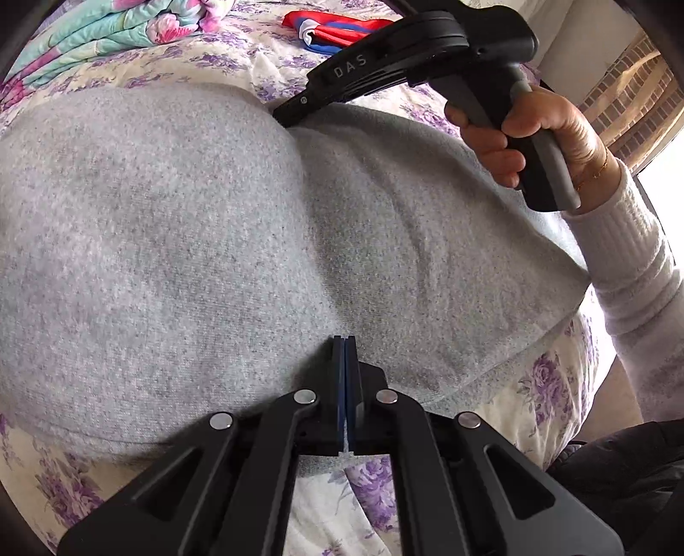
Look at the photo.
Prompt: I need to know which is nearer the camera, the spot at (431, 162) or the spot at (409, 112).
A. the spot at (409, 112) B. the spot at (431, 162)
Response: B

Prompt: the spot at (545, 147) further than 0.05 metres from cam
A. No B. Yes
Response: B

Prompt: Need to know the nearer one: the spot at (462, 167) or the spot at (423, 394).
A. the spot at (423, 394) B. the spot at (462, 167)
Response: A

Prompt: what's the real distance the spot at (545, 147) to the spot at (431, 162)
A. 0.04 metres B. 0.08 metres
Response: B

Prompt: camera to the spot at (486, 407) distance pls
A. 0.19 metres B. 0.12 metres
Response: B

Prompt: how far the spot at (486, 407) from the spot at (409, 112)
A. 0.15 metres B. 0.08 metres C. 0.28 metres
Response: C

